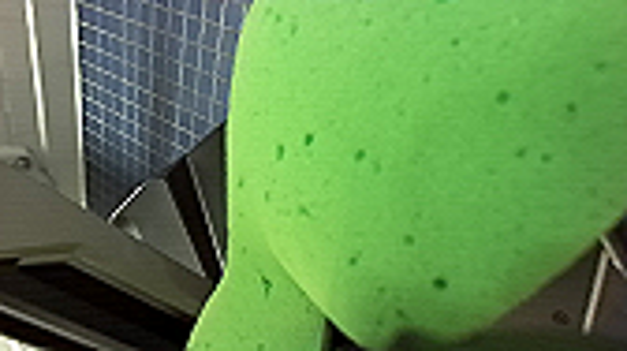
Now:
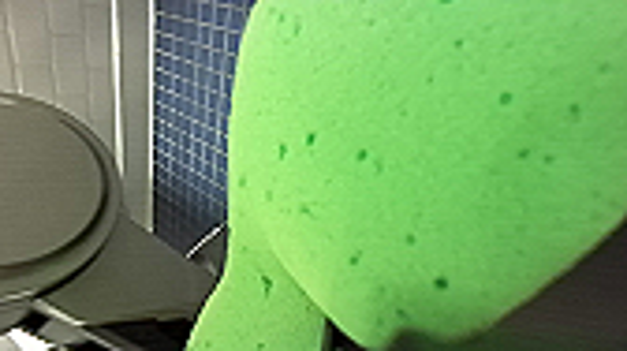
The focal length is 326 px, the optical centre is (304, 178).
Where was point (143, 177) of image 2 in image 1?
[72, 147]
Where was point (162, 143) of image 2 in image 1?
[90, 106]
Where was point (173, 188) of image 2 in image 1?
[105, 155]
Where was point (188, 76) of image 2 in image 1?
[115, 31]
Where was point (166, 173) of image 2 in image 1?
[97, 140]
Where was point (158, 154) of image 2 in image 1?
[88, 120]
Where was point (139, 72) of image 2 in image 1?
[59, 26]
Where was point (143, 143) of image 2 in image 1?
[69, 107]
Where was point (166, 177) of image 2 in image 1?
[97, 143]
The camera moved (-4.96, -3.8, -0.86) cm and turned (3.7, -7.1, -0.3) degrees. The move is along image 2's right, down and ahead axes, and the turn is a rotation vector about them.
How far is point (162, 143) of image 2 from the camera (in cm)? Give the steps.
Same point in image 1: (90, 106)
Lens distortion: small
Without the rotation = (90, 106) rotated by (-3.7, 7.1, 0.3) degrees = (146, 131)
Disparity in x = 146 - 162 = -16 px
Pixels from centre = 146 - 304 = -158 px
Depth = (focal length * move right - pixels from centre * move ahead) / disparity = (326 * (-4.96) - (-158) * (-0.86)) / (-16) = (-1616.96 - 135.88) / (-16) = -1752.84 / (-16) = 109.6 cm
